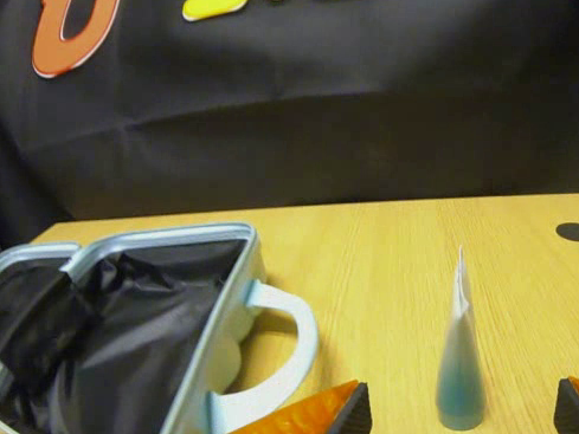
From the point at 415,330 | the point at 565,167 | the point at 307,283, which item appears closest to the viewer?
the point at 415,330

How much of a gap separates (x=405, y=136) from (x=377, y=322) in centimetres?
29.6

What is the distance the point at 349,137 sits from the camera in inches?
19.34

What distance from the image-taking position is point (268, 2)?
453 mm

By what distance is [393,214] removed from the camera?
472mm

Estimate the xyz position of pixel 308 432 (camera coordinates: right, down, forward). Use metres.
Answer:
(-0.002, 0.076, 0.104)

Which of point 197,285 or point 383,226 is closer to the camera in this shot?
point 197,285

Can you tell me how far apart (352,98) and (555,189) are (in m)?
0.327

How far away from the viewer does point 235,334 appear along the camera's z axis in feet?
0.903

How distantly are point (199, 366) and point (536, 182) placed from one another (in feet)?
1.600

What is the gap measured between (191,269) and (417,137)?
33.2cm

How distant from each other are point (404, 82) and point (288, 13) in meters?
0.199

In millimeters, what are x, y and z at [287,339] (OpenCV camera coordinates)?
(-9, 112, 300)

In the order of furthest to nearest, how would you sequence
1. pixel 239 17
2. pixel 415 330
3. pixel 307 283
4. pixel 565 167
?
pixel 239 17, pixel 565 167, pixel 307 283, pixel 415 330

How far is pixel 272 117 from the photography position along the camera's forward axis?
20.10 inches

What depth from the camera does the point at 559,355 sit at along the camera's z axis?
0.625 feet

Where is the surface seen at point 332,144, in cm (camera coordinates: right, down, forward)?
(5.4, -11.0, 50.3)

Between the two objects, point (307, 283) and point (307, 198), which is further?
point (307, 198)

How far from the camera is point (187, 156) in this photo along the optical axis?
1.896 ft

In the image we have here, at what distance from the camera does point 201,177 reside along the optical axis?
58.5 cm

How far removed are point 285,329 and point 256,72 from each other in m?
0.375

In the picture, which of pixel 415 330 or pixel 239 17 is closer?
pixel 415 330

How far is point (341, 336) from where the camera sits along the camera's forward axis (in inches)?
11.02
